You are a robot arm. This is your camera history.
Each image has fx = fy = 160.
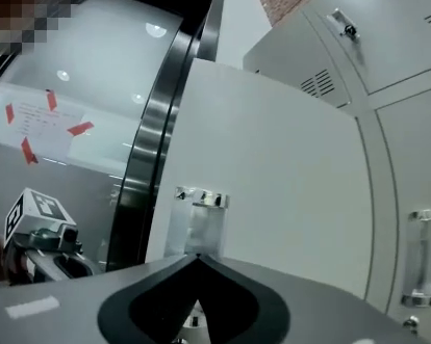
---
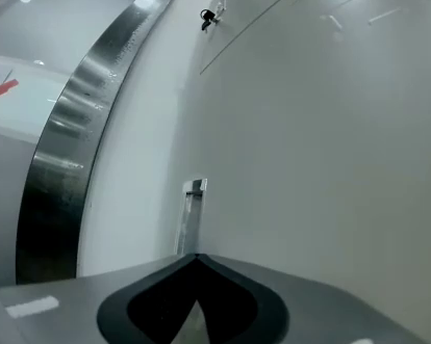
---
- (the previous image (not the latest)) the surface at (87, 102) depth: 46 cm
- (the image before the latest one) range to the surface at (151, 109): 58 cm
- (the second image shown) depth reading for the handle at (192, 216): 15 cm
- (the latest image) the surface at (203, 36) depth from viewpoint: 28 cm
